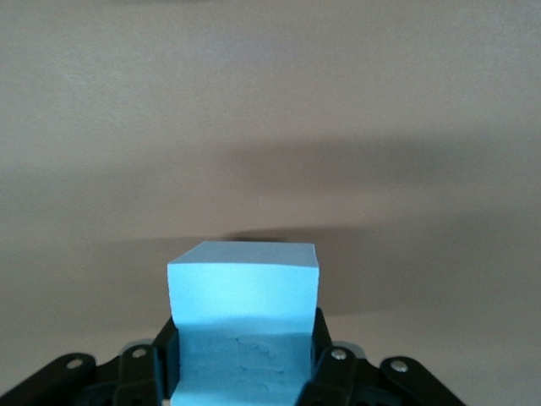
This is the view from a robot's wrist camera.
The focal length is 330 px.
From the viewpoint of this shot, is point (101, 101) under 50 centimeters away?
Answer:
Yes
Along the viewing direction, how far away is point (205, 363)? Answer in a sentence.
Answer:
The camera sees point (205, 363) at a depth of 12.6 centimeters.
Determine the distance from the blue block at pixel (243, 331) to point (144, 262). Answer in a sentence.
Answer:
The segment joining the blue block at pixel (243, 331) and point (144, 262) has a length of 11.8 centimeters.
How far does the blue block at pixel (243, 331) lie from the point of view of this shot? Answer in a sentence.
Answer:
The blue block at pixel (243, 331) sits 12.3 centimeters from the camera.
